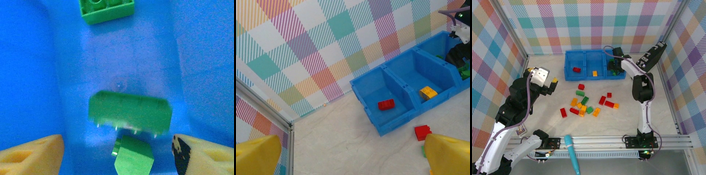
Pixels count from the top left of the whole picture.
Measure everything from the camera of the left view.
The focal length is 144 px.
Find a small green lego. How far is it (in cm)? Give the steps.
Location: (133, 158)
Endpoints: (111, 155), (153, 155)
Apparent size = 153 - 111 = 42 px
Actual size ≈ 3.6 cm
Depth = focal length * actual size / apparent size = 144 * 3.6 / 42 = 12.3 cm
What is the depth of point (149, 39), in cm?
14.2
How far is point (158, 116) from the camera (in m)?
0.103
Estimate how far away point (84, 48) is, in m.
0.151
